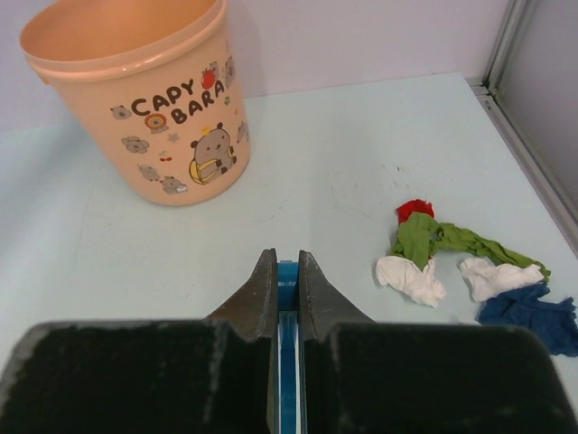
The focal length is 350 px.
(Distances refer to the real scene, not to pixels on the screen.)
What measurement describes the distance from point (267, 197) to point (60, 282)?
1.006ft

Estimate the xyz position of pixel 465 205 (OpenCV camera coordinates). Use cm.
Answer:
(23.4, -1.9, 47.6)

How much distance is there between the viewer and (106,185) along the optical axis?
0.581 metres

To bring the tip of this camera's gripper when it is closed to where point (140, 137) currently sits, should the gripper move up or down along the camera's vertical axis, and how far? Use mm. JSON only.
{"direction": "up", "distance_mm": 112}

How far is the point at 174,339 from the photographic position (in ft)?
0.113

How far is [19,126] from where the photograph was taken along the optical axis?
2.334 feet

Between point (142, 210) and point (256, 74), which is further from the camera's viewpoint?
point (256, 74)

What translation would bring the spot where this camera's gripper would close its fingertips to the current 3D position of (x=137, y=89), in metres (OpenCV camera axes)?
(-0.158, -0.150, 0.209)

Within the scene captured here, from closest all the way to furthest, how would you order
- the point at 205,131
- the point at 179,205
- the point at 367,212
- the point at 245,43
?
the point at 205,131, the point at 367,212, the point at 179,205, the point at 245,43

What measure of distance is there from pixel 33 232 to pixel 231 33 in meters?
0.447

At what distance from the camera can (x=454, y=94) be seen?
0.624 m

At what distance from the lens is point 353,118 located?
0.612m

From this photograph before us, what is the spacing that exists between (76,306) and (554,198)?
66.5 cm

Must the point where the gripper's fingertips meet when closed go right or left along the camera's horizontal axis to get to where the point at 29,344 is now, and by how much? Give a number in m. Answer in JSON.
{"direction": "left", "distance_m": 0.026}

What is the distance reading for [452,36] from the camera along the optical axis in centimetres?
60.9

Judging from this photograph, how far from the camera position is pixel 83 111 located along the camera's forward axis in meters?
0.388

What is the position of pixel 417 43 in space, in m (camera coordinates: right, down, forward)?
(0.220, -0.309, 0.616)

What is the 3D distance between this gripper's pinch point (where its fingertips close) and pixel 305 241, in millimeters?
321

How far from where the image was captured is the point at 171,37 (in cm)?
33.9

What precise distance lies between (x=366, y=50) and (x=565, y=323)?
0.506 metres

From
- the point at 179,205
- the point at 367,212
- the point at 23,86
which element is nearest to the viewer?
the point at 367,212

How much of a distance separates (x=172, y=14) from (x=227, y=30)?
0.141m

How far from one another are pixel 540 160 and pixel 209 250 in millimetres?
525

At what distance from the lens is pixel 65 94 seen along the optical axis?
1.230 feet

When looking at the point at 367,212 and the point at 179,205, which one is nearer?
the point at 367,212

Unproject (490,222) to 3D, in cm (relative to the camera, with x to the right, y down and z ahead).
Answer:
(25.7, 0.4, 45.5)

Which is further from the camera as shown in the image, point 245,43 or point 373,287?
point 245,43
